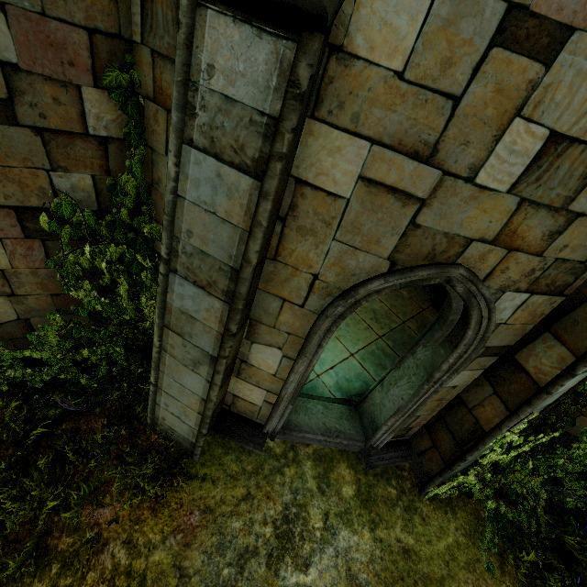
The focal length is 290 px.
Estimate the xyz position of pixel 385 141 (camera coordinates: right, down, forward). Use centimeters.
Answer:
(68, -113, 218)

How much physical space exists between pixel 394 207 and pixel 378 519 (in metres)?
4.94

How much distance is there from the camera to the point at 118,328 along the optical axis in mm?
4684

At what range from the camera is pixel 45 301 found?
13.6ft

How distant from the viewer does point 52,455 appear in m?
4.01

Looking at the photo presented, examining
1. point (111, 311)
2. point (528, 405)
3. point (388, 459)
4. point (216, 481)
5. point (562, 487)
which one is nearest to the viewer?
point (528, 405)

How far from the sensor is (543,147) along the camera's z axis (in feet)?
6.73

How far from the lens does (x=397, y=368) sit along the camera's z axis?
15.1 ft

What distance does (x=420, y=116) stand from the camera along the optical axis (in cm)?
204

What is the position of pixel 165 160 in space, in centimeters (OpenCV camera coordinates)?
(-136, -142, 313)

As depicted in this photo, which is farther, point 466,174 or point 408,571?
point 408,571

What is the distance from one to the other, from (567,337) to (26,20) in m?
6.02

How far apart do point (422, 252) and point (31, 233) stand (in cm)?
441

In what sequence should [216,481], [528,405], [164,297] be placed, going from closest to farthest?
[164,297] → [528,405] → [216,481]

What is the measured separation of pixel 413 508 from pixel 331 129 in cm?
583

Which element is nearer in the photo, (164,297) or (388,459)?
(164,297)

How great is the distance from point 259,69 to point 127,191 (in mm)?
2408

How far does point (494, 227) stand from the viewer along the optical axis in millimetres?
2443

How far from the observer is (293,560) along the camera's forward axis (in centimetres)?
408

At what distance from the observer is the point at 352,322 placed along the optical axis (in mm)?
7672

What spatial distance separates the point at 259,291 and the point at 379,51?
2.30 m

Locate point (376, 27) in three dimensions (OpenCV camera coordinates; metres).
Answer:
(0.52, -1.67, 1.84)

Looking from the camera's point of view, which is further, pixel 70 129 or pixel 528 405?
pixel 528 405
